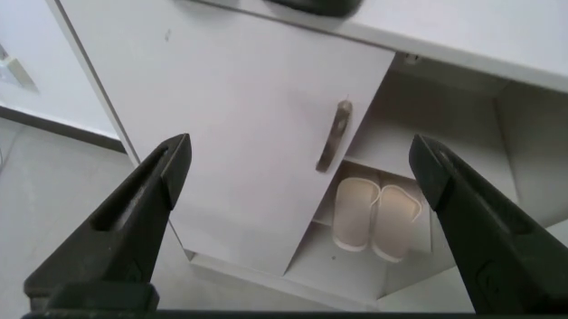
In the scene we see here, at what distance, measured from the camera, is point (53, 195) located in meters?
0.875

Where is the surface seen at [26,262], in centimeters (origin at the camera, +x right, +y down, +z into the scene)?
(-68.9, 27.6, 78.3)

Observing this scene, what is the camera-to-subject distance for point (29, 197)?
869mm

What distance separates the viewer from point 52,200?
86.7 cm

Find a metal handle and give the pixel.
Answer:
(334, 136)

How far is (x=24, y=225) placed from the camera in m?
0.831

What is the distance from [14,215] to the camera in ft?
2.762

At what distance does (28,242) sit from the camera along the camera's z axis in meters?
0.808

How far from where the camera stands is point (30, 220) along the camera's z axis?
0.838 metres

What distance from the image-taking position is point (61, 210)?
2.806ft

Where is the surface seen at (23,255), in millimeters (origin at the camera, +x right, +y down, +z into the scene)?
(-704, 260, 792)
